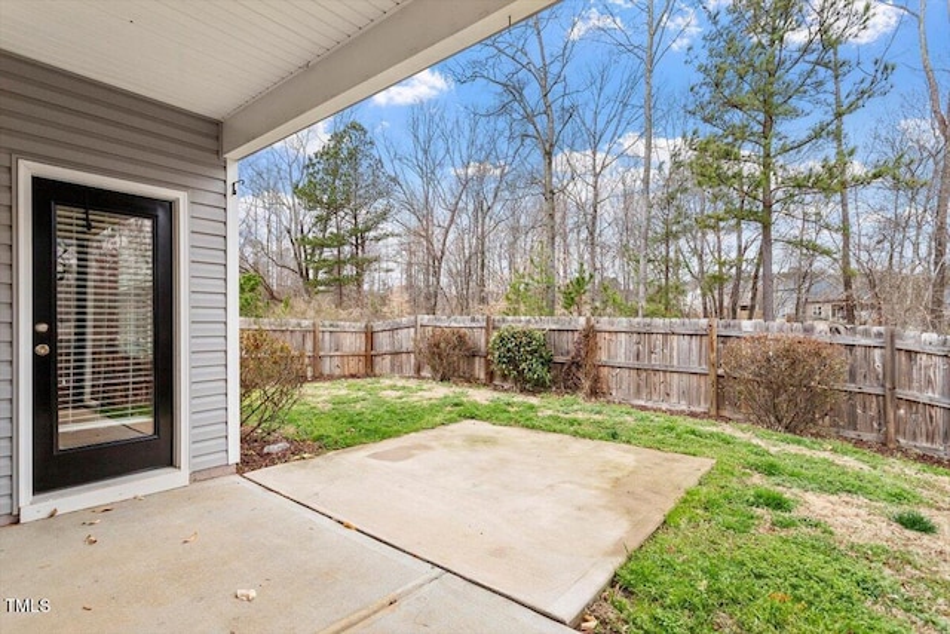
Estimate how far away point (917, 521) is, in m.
2.74
